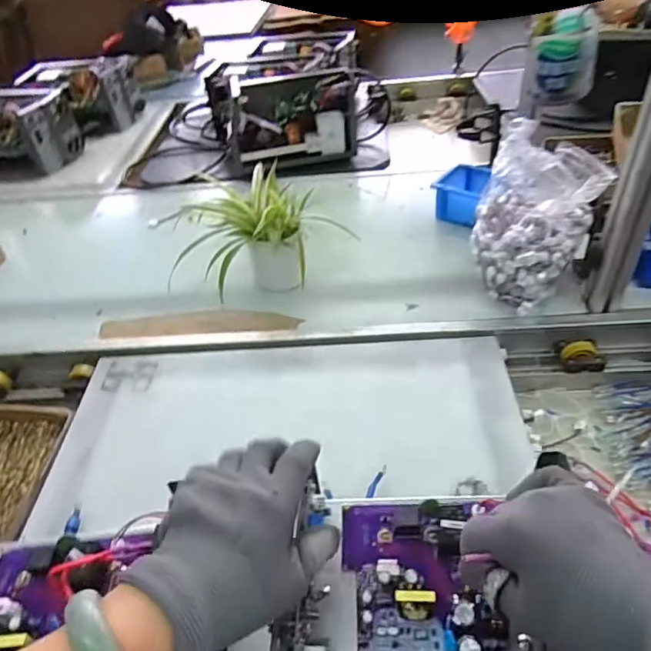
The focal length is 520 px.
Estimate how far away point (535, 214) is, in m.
0.690
